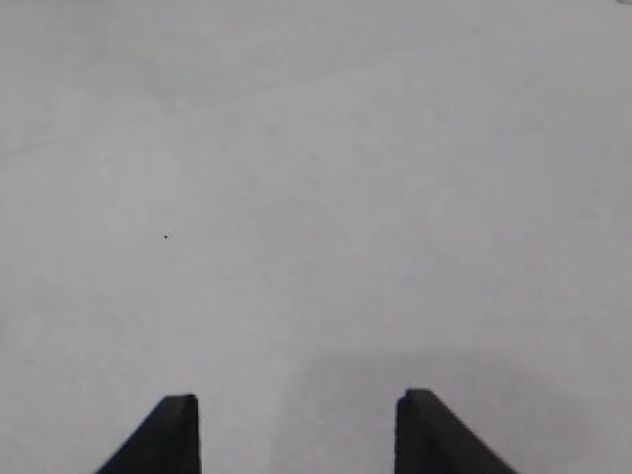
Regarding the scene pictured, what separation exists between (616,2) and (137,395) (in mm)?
331

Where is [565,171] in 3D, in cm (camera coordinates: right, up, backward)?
(10.7, 2.8, -29.3)

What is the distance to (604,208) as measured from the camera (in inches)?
11.02

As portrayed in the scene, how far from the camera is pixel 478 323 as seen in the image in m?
0.241

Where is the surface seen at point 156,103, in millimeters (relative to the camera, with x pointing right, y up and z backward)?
(-75, 63, -315)

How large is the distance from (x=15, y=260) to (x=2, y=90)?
10.8 centimetres

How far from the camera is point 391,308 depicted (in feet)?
0.801

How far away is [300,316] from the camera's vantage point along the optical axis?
0.240m

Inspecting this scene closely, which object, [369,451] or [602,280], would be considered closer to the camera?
[369,451]

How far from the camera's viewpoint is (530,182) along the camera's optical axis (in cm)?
28.8

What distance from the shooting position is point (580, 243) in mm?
267

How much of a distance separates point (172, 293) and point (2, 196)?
0.293ft

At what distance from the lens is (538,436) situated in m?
0.215

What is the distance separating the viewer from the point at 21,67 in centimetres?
32.9

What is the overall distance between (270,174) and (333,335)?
8.4cm

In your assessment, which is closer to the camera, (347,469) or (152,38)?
(347,469)

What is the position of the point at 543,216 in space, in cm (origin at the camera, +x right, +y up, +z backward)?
(9.2, 0.8, -27.6)

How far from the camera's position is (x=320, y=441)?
0.690 feet

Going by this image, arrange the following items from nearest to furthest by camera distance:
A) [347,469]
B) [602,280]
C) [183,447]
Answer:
[183,447]
[347,469]
[602,280]

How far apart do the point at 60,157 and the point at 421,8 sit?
20.9 centimetres

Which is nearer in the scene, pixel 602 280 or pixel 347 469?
pixel 347 469

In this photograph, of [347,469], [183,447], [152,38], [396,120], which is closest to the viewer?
[183,447]

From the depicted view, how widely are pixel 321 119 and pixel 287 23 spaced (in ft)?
0.261
